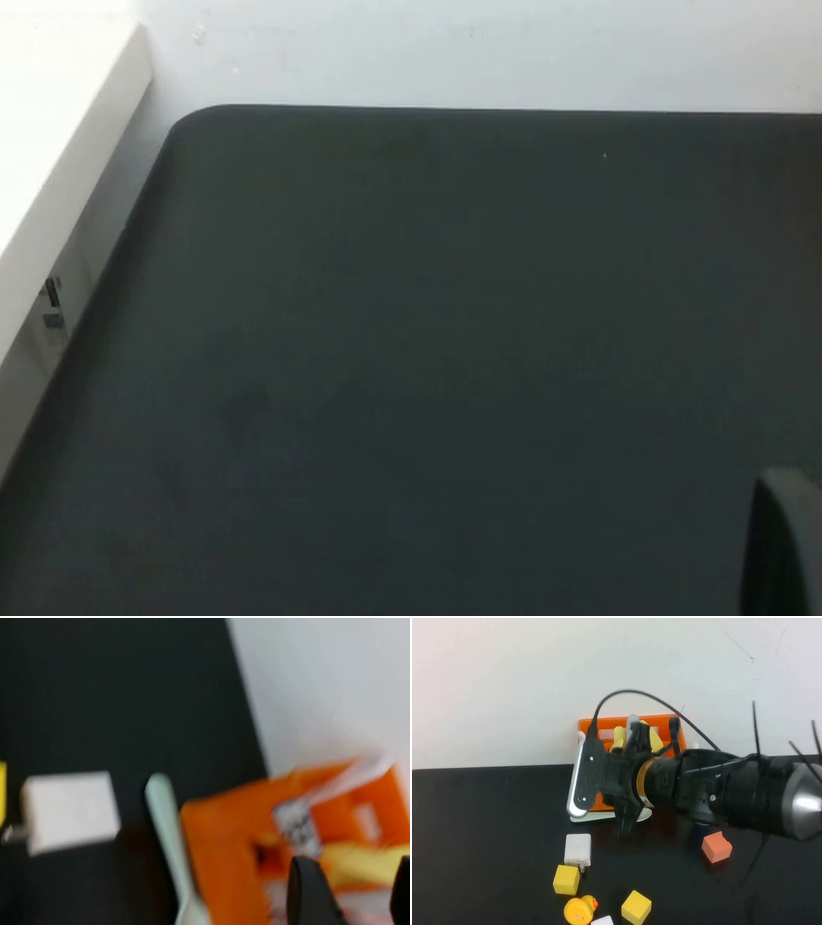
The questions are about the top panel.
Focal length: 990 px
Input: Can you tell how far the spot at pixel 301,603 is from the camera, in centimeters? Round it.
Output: 32 cm.
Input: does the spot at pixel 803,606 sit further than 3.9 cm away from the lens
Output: Yep.
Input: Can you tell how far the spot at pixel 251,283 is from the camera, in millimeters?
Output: 442 mm.
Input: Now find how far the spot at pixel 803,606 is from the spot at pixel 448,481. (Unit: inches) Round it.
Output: 11 in.
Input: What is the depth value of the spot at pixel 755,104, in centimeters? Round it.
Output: 55 cm.
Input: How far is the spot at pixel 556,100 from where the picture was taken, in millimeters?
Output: 551 mm.
